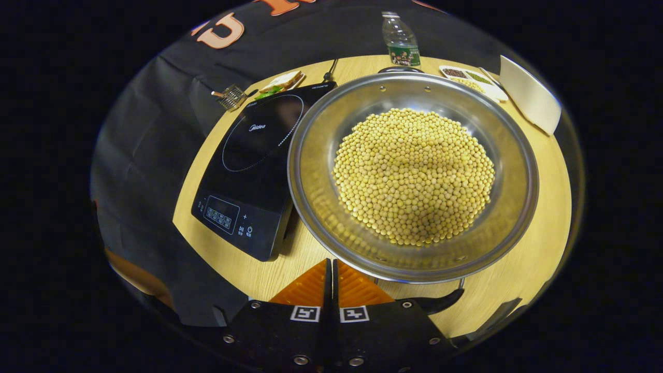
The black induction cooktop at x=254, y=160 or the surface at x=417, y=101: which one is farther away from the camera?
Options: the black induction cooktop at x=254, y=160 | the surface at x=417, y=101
the black induction cooktop at x=254, y=160
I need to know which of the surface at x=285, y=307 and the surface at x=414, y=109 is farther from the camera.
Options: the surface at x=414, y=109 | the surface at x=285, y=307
the surface at x=414, y=109
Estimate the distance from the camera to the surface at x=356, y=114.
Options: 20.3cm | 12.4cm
20.3cm
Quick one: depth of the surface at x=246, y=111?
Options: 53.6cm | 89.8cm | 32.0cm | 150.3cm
32.0cm
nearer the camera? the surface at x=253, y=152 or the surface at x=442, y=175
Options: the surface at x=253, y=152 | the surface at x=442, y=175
the surface at x=442, y=175
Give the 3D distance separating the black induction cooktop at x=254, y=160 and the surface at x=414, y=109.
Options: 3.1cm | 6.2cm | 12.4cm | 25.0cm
25.0cm
